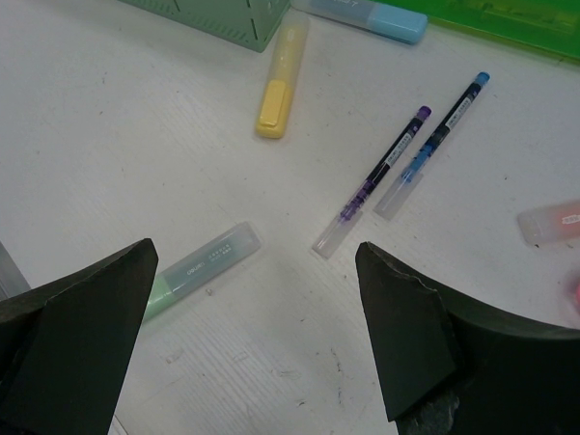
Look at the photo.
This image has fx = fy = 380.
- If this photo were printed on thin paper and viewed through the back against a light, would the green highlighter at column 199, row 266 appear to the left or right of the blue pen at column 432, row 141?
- right
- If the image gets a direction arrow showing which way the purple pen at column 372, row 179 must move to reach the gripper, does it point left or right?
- left
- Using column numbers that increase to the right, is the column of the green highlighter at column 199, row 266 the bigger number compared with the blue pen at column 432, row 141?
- no
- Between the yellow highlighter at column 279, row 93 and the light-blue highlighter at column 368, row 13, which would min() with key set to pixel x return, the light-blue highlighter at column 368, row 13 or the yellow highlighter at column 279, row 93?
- the yellow highlighter
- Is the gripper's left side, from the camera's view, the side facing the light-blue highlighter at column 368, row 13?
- no
